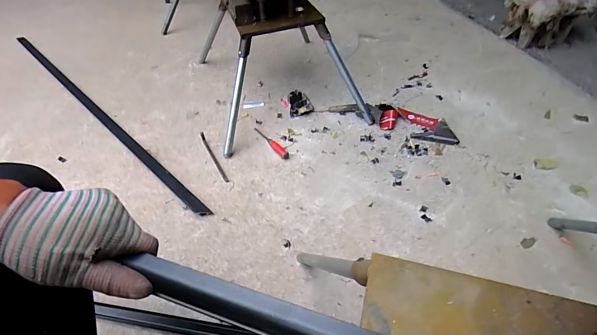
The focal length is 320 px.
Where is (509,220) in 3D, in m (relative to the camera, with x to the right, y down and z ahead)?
(0.541, 0.137, 0.835)

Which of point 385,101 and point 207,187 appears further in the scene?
point 385,101

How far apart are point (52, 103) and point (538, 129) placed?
6.346 ft

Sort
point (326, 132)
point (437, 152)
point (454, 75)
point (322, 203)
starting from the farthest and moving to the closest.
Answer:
point (454, 75) > point (326, 132) > point (437, 152) > point (322, 203)

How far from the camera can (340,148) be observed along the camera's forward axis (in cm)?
107.4

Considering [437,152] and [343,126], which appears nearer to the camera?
[437,152]

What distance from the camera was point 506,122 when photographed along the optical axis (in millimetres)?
1085

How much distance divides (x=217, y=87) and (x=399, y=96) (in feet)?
2.565

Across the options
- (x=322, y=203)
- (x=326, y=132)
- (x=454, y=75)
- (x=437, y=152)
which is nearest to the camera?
(x=322, y=203)

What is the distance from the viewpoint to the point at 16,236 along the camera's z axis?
0.873 feet

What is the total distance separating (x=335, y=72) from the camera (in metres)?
1.362

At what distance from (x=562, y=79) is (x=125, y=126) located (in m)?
1.702

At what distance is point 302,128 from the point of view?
1.133m

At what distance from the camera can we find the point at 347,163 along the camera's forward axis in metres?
1.019

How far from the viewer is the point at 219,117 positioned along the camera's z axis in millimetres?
1193

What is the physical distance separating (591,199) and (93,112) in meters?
1.659

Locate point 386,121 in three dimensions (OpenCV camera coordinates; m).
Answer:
(0.303, -0.160, 1.118)

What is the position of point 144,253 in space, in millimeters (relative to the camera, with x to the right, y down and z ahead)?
(-145, 81, 306)

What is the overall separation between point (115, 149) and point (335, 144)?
0.744 meters

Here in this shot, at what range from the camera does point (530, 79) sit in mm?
1253

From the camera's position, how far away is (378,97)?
124.1 cm

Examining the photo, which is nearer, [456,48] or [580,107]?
[580,107]

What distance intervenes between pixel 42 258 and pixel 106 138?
101.1cm
